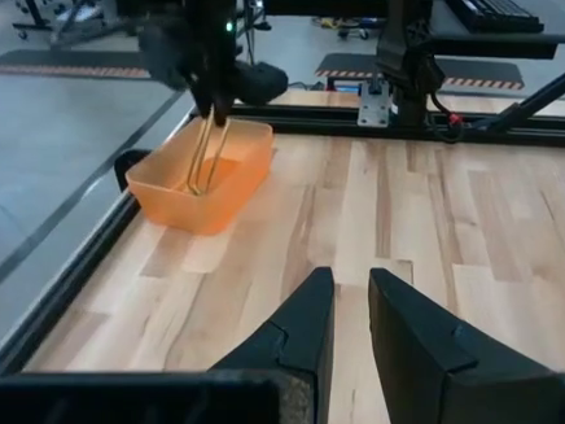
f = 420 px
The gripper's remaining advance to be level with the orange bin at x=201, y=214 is three hundred seventy-two millimetres.
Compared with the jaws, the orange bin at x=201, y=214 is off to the left.
